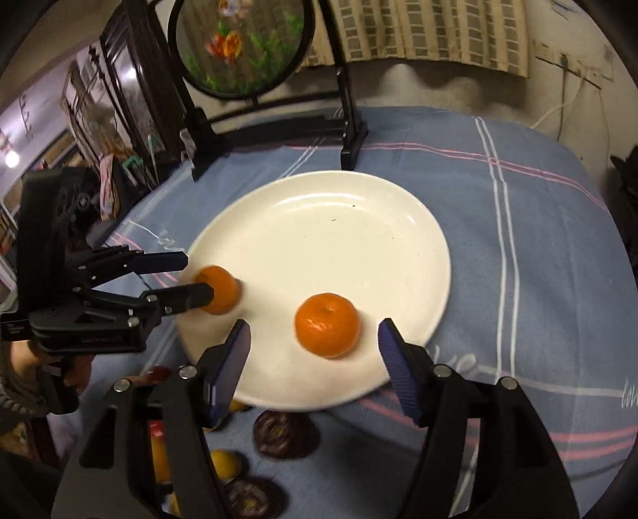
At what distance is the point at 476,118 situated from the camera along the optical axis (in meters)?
0.342

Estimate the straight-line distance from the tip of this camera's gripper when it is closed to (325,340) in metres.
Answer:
0.024

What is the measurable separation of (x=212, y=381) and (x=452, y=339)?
0.164 meters

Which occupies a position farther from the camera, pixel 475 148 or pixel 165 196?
pixel 165 196

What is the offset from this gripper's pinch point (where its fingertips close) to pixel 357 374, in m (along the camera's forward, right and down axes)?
(0.021, 0.027, 0.039)

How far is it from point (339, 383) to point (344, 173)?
0.223 m

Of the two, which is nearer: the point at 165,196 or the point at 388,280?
the point at 388,280

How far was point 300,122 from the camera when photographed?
0.382m

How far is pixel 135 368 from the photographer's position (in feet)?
0.679

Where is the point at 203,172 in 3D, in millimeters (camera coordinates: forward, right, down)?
(480, -250, -197)

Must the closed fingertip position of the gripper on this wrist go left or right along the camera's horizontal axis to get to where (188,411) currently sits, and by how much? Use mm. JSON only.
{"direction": "left", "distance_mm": 38}

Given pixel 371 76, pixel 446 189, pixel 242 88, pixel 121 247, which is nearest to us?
pixel 121 247

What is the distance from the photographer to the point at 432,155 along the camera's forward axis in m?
0.298

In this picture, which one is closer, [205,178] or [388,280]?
[388,280]

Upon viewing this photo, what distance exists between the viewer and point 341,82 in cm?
29.1

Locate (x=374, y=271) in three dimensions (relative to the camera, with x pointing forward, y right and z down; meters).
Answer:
(0.214, 0.052, 0.009)

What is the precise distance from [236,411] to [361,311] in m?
0.132

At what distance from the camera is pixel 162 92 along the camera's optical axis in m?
1.013

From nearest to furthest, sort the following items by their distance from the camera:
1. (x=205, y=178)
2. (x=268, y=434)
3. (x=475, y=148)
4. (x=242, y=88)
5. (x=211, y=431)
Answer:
(x=268, y=434) → (x=211, y=431) → (x=475, y=148) → (x=242, y=88) → (x=205, y=178)

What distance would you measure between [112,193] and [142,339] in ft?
6.882

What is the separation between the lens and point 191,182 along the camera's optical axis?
461 millimetres

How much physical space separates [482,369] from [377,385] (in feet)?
0.271

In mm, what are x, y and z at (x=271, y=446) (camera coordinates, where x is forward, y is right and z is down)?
(128, -30, 125)

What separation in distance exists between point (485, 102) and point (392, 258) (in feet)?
2.991

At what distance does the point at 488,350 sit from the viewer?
0.140 m

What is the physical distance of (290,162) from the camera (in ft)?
1.311

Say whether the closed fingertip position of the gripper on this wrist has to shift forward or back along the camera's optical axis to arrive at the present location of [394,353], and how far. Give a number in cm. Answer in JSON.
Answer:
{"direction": "back", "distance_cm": 3.4}
